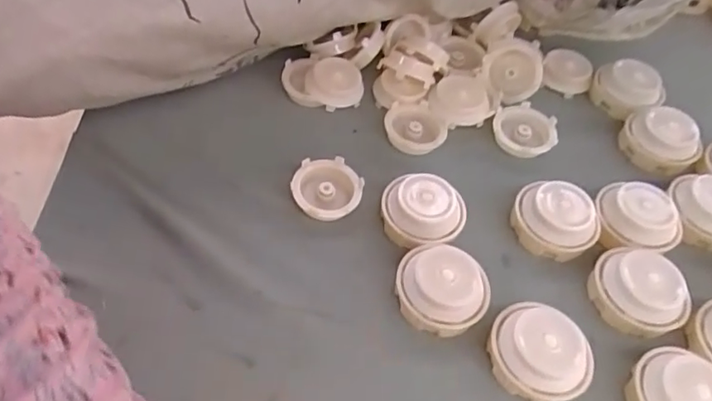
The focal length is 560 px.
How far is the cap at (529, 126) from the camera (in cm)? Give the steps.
Opposite edges: (492, 129), (557, 130)
Physical span: about 5.7 cm
Span in pixels = sqrt((557 - 492)^2 + (130 - 129)^2) = 65 px
Distance = focal length * physical span / span in pixels = 560 * 5.7 / 65 = 49.1 cm
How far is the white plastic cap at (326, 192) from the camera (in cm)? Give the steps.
Opposite edges: (289, 185), (364, 185)
Physical span: about 5.9 cm
Span in pixels = 364 - 289 = 75 px
Distance = focal length * physical span / span in pixels = 560 * 5.9 / 75 = 44.1 cm
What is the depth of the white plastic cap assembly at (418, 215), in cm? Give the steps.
Opposite edges: (380, 212), (466, 212)
Physical span: about 6.6 cm
Span in pixels = 466 - 380 = 86 px
Distance = focal length * physical span / span in pixels = 560 * 6.6 / 86 = 43.0 cm
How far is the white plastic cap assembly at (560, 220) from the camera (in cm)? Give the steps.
Opposite edges: (509, 220), (599, 220)
Physical span: about 6.9 cm
Span in pixels = 599 - 509 = 90 px
Distance = focal length * physical span / span in pixels = 560 * 6.9 / 90 = 42.9 cm
